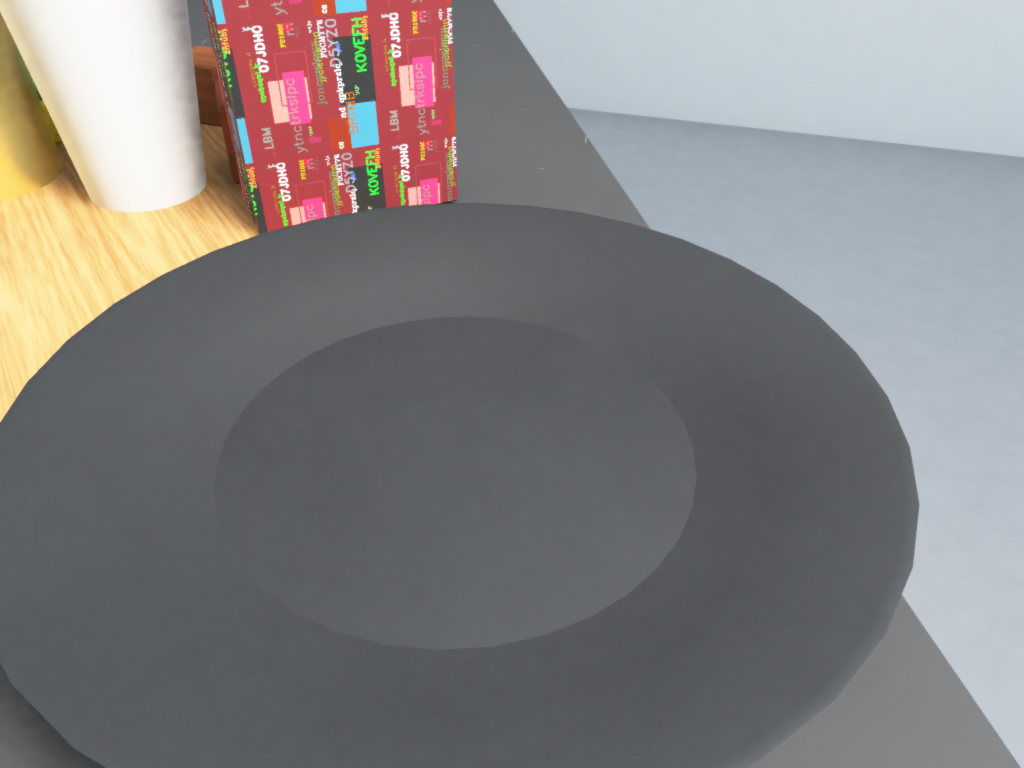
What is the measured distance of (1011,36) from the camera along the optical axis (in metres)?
2.609

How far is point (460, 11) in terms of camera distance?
679mm

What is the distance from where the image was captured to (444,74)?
1.119ft

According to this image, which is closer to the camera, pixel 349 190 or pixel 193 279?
pixel 193 279

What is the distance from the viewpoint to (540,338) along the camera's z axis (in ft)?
0.923

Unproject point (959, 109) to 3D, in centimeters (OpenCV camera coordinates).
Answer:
(156.3, -95.9, 277.7)

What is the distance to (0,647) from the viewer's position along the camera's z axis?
0.157m

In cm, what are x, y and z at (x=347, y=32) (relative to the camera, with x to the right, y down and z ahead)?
(-6.5, -13.9, 31.5)

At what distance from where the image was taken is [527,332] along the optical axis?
0.284 m

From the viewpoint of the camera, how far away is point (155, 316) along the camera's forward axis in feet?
0.852

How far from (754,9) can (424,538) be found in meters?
3.026

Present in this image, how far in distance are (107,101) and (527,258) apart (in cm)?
18.9

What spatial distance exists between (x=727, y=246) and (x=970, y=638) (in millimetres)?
1289

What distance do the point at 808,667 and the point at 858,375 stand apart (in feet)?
0.339

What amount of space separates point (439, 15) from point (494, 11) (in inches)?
15.45

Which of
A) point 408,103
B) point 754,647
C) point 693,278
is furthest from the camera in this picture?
point 408,103

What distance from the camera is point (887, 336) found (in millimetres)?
1906

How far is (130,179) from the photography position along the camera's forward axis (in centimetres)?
35.5

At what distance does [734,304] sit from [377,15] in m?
0.182

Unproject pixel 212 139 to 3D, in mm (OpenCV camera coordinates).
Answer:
(-165, -134, 437)

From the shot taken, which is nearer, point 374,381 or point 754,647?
point 754,647

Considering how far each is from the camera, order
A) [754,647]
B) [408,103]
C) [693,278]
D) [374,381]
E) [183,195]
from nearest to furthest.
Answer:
[754,647], [374,381], [693,278], [408,103], [183,195]

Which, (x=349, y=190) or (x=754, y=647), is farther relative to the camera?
(x=349, y=190)
